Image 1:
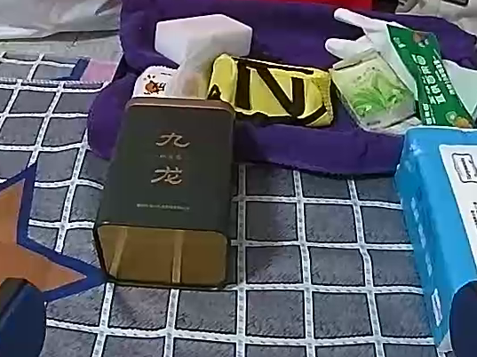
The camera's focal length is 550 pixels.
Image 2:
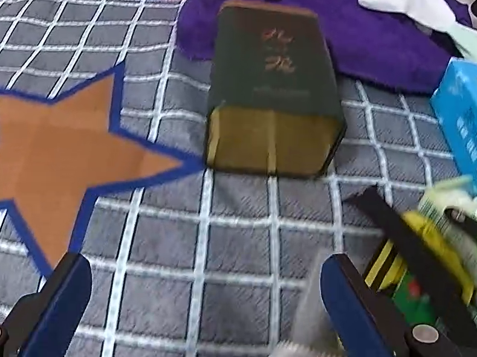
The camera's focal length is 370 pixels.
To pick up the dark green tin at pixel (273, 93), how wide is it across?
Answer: Something like 0.077 meters.
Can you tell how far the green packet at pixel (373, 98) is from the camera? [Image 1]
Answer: Its depth is about 0.453 meters.
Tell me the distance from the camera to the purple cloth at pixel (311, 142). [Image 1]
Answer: It's 0.411 meters away.
